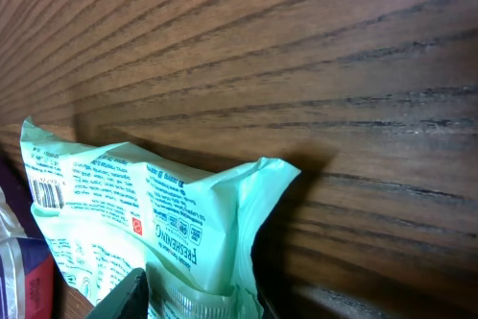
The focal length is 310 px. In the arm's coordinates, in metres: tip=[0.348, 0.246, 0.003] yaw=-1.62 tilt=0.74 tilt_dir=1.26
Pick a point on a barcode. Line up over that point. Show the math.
Barcode: pixel (47, 192)
Where the gripper would land: (194, 285)
Offset right in the picture: about -0.075 m
Offset up in the picture: about 0.015 m
Picture right, in the arm's axes = (cos(yaw), sin(yaw)) = (cos(-1.62), sin(-1.62)) = (-0.049, -0.999)
Picture up, in the arm's axes = (-sin(yaw), cos(yaw)) = (0.999, -0.049)
Move = offset right * picture right + offset up * picture up = -0.075 * (-0.049, -0.999) + 0.015 * (0.999, -0.049) = (0.019, 0.074) m
Target = tip + move = (0.348, 0.246) + (0.019, 0.074) = (0.367, 0.320) m
Length of the move = sqrt(0.019^2 + 0.074^2) = 0.076 m
Already lined up (within 0.02 m)? 0.076 >= 0.02, so no
